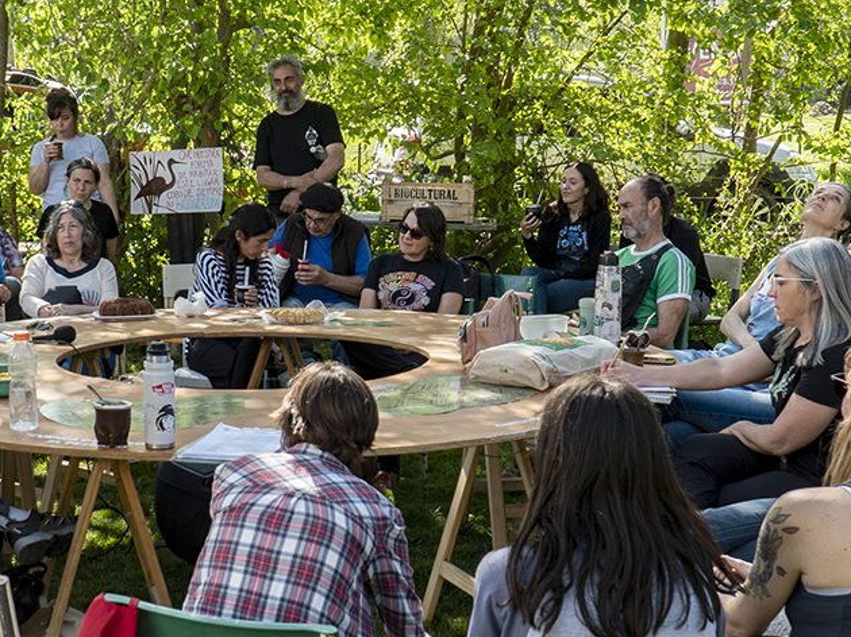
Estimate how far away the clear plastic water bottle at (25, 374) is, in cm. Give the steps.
Edges: (21, 329), (24, 433)
Real span: about 31.8 cm
Span in pixels = sqrt((24 - 21)^2 + (433 - 329)^2) = 104 px
Focal length: about 1300 px
Depth = focal length * real span / span in pixels = 1300 * 31.8 / 104 = 397.5 cm
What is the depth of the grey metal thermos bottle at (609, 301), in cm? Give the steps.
Edges: (609, 250), (608, 341)
Real span: about 35.7 cm
Span in pixels = sqrt((609 - 608)^2 + (341 - 250)^2) = 91 px
Depth = focal length * real span / span in pixels = 1300 * 35.7 / 91 = 510.0 cm
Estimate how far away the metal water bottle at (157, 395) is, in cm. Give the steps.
Edges: (157, 341), (161, 449)
Real span: about 30.7 cm
Span in pixels = sqrt((161 - 157)^2 + (449 - 341)^2) = 108 px
Depth = focal length * real span / span in pixels = 1300 * 30.7 / 108 = 369.5 cm
